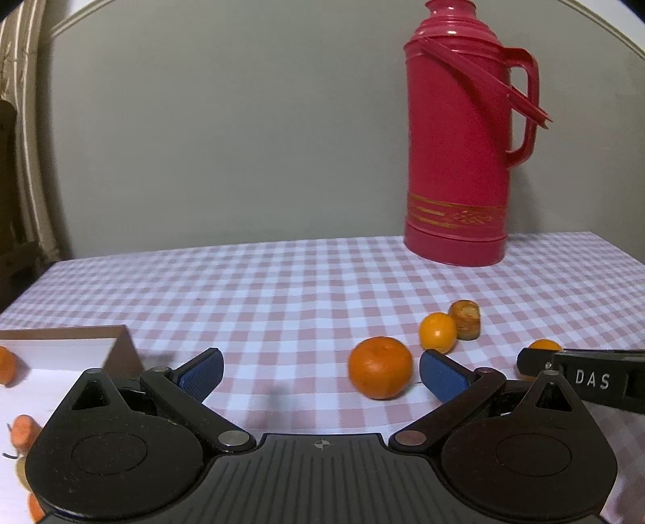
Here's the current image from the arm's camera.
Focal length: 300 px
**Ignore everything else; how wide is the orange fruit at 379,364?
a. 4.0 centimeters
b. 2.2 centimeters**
a

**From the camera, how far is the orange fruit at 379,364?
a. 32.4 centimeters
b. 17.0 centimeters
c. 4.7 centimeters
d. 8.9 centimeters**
b

